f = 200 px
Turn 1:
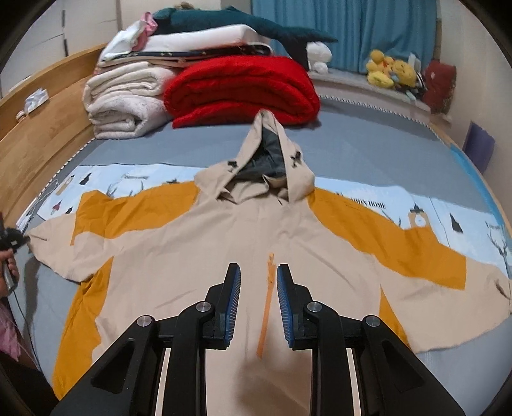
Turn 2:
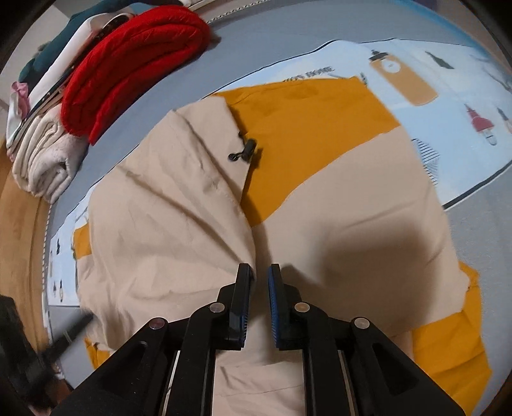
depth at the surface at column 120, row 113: 47.0 centimeters
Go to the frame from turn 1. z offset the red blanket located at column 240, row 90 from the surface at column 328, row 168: 7.5 centimeters
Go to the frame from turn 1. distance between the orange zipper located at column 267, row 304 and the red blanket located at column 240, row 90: 61.9 centimeters
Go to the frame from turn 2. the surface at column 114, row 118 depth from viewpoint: 47.3 centimeters
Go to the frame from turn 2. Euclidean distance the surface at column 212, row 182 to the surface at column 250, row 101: 14.2 centimeters
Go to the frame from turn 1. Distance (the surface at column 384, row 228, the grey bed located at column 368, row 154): 31.0 centimeters
